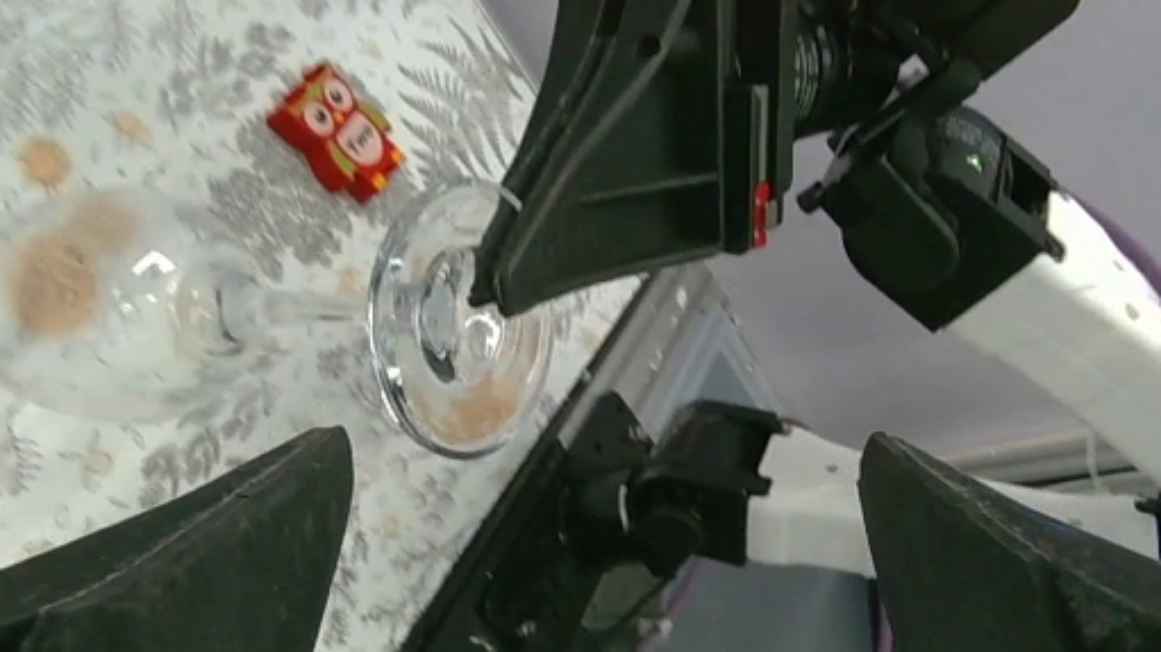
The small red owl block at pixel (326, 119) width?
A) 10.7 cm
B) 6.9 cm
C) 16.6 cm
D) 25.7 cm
B)
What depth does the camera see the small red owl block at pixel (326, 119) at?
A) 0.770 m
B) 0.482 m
B)
